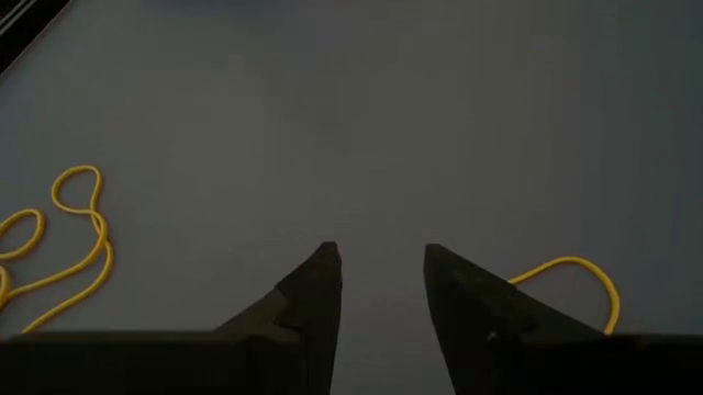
Q: Report the depth value at the spot at (x=625, y=178).
A: 18.9 cm
Q: Depth comparison between the spot at (x=246, y=187) and the spot at (x=560, y=285): which is farther?
A: the spot at (x=246, y=187)
Q: How far off is the spot at (x=364, y=216) from whoever took this picture?
A: 19.7 cm
Q: What's the z-distance of the spot at (x=291, y=104) from the camera?
A: 25.3 cm
Q: Give an estimate of the distance between the spot at (x=364, y=216) and the spot at (x=301, y=176).
A: 4.9 cm
Q: Depth estimate for the spot at (x=301, y=176), please.
A: 21.8 cm
Q: I'm checking: the spot at (x=348, y=289) further than 8.4 cm from the camera? (Y/N)
A: Y
